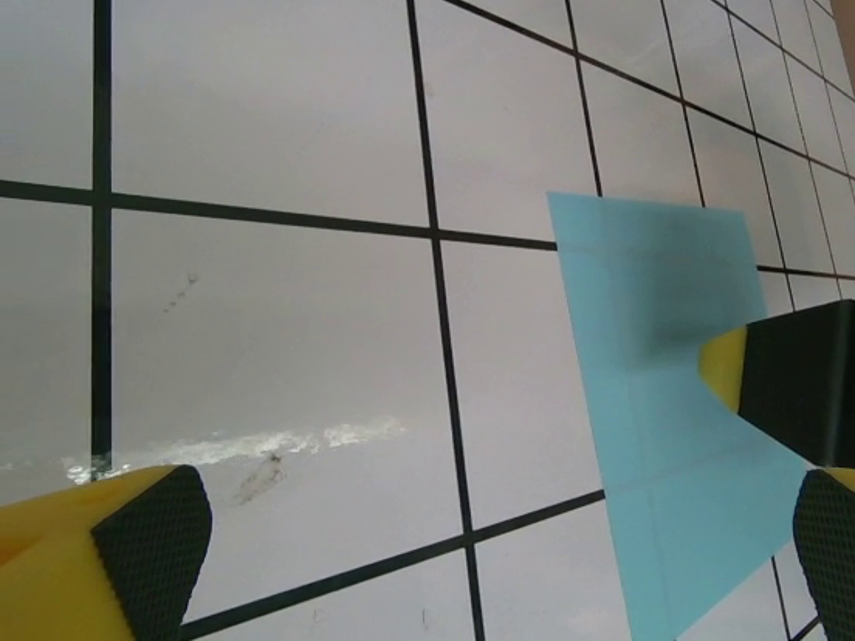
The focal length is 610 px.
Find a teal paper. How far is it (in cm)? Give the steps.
Position in the image: (700, 485)
Edge pixels: (651, 204), (726, 595)
Size in the image = √((726 − 651)² + (595 − 204)²) = 398 px
True size ≈ 18.9 cm
Distance from the camera = focal length × true size / size in the image = 610 × 18.9 / 398 = 29.0 cm
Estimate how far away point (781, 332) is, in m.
0.235
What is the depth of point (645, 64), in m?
0.345
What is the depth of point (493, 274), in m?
0.227
